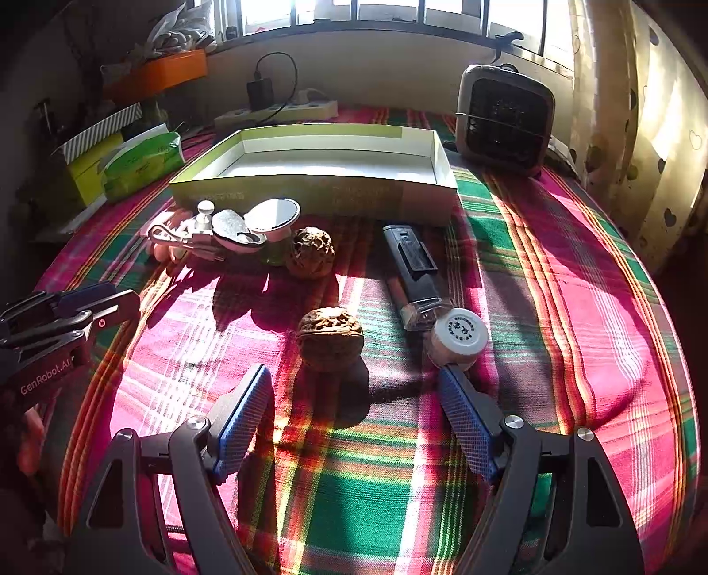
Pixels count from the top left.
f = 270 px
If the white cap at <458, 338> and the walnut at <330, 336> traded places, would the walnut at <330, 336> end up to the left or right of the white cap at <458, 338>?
right
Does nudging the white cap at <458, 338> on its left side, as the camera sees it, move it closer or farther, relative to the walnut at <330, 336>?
farther
